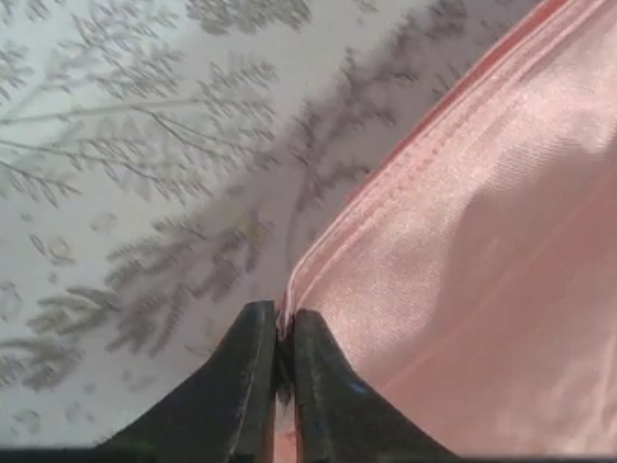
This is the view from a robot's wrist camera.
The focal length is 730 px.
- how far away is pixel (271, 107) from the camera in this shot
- 264 millimetres
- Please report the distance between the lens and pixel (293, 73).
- 268 millimetres
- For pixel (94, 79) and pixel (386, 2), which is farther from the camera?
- pixel (386, 2)
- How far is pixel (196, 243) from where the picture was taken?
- 254 millimetres
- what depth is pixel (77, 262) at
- 237 millimetres
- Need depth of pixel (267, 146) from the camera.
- 264 millimetres
